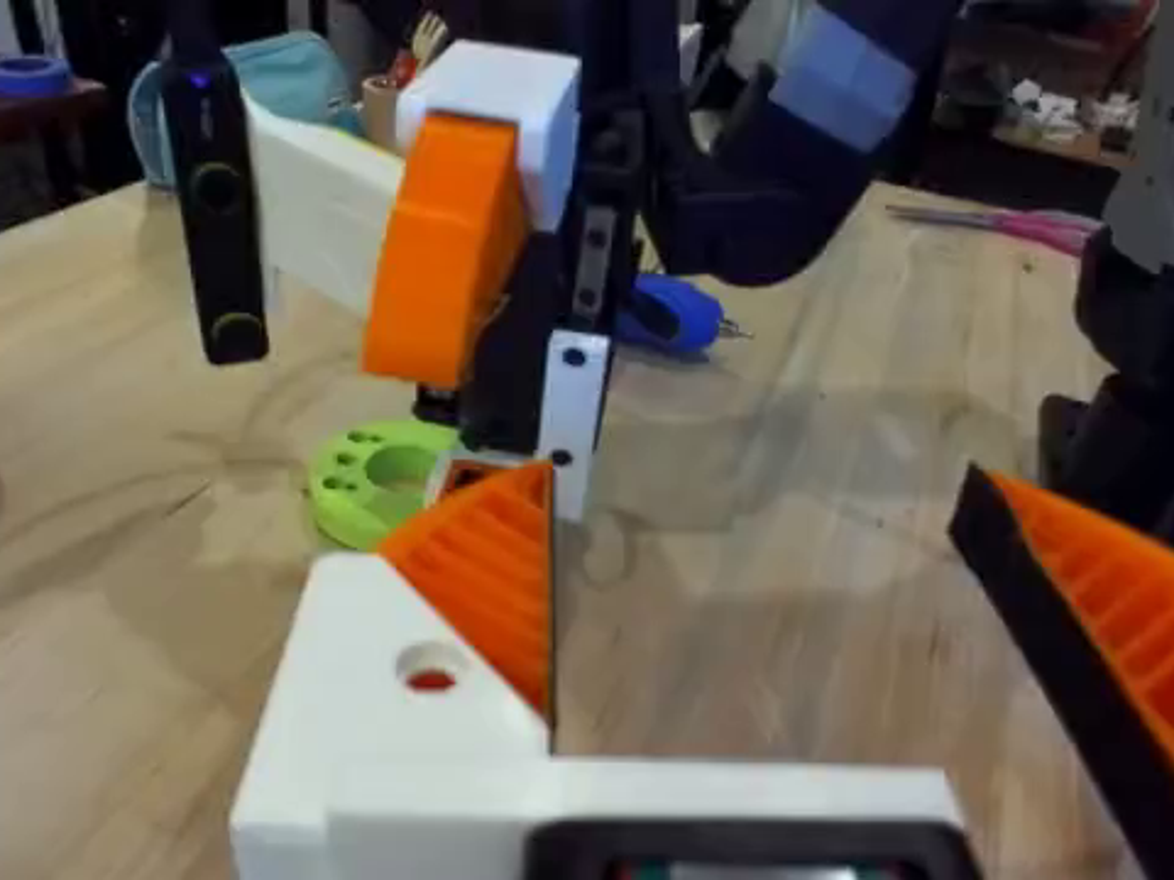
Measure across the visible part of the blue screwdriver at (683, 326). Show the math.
True size ≈ 4.5 cm
Edges: (675, 356), (694, 288)
Size in pixels = sqrt((694 - 675)^2 + (356 - 288)^2) = 71 px
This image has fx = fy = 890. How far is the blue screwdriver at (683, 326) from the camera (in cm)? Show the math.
Depth = focal length * true size / size in pixels = 890 * 4.5 / 71 = 56.4 cm
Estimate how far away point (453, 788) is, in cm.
10.1
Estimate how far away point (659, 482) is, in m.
0.47
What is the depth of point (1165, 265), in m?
0.37
